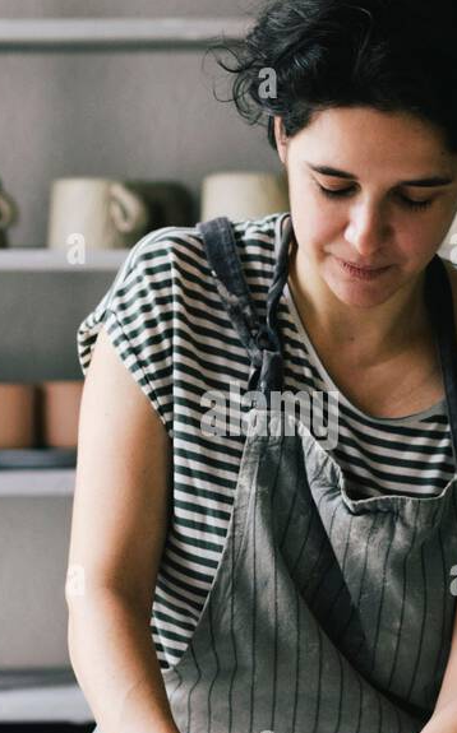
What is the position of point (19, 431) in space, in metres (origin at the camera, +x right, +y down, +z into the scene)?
(-0.32, 0.10, 2.73)

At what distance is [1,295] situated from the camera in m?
2.96

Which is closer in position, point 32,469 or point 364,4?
point 364,4

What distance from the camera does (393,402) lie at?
60.3 inches

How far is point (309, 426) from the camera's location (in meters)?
1.50

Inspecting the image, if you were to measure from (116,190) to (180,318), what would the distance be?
4.00ft

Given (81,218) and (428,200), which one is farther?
(81,218)

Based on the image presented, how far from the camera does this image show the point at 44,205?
2950mm

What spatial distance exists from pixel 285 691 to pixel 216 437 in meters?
0.22

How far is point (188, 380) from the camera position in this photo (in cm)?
147

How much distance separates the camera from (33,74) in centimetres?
296

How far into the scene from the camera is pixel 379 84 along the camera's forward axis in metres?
1.35

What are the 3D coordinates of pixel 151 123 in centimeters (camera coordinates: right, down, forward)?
(-12, -39, 296)

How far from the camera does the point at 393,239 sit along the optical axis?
138cm

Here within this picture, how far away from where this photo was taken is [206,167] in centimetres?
296

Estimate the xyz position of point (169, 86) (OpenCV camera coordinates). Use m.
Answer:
(-0.10, -0.45, 2.96)

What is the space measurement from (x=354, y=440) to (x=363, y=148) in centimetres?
28

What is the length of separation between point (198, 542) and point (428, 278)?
306mm

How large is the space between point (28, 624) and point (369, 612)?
1530 millimetres

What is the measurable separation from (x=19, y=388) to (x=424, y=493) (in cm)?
133
